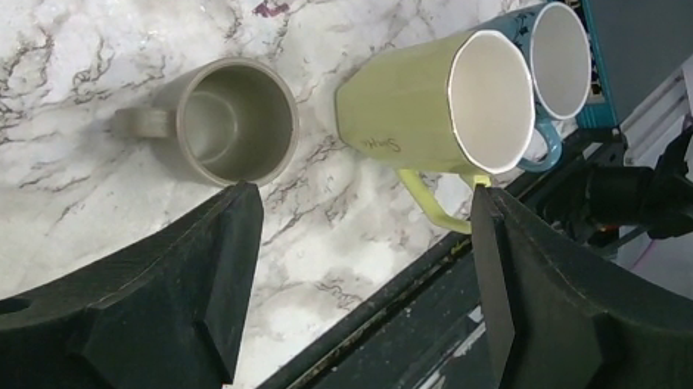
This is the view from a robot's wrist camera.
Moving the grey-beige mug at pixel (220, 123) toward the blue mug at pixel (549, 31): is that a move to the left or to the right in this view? Right.
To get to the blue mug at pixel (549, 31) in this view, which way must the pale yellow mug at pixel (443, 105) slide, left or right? Right.
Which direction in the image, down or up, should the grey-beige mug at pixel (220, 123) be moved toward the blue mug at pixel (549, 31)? Up.
